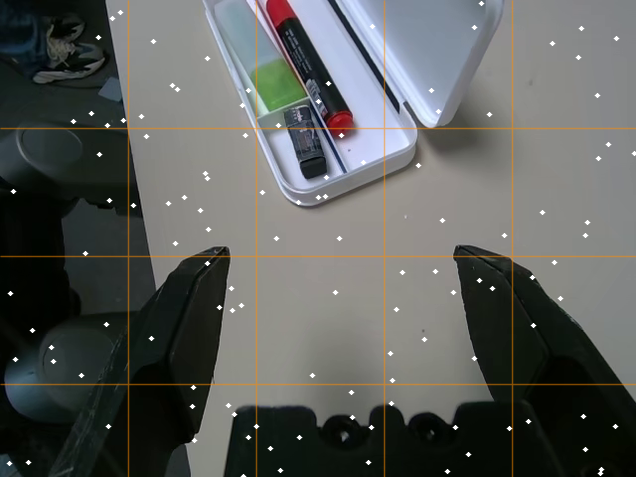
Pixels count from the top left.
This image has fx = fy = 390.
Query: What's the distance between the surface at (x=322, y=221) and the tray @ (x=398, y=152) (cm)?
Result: 5.8
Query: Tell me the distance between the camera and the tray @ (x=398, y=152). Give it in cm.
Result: 22.0
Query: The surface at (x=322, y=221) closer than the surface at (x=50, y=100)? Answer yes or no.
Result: yes
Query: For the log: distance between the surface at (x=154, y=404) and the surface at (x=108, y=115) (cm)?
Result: 137.3
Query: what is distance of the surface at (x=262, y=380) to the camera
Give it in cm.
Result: 19.9
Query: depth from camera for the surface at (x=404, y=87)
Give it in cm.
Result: 23.1
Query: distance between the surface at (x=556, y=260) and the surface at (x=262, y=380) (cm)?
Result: 16.3
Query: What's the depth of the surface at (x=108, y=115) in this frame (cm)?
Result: 123.3
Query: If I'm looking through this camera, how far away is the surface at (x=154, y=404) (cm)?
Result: 7.8
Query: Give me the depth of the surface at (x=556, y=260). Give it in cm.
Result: 20.1
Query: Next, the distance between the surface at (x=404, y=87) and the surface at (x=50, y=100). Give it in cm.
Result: 144.6
